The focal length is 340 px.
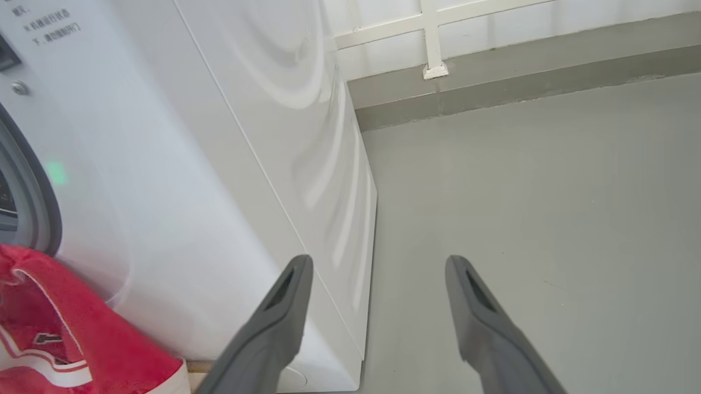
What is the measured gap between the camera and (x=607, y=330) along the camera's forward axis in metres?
0.419

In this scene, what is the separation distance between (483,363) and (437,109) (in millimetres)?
1048

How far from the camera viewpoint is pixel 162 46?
0.202 meters

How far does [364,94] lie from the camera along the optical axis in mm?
1171

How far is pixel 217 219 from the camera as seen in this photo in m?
0.247

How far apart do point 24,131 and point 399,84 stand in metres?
1.036

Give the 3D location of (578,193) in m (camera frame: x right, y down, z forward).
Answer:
(0.447, -0.009, 0.645)

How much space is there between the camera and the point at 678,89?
2.760 ft

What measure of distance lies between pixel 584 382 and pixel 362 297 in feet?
1.038

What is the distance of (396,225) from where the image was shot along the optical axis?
71.5 cm

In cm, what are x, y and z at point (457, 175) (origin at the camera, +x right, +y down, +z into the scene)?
(25.4, -5.0, 80.4)

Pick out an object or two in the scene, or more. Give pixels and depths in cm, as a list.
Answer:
- white railing (431, 28): 105.7 cm

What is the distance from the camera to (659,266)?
470 millimetres

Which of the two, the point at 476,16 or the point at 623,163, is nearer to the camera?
the point at 623,163

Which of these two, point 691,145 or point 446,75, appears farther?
point 446,75

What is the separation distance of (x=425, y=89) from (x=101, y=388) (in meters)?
1.018

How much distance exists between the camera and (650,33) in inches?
38.49

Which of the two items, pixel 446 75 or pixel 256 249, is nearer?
pixel 256 249
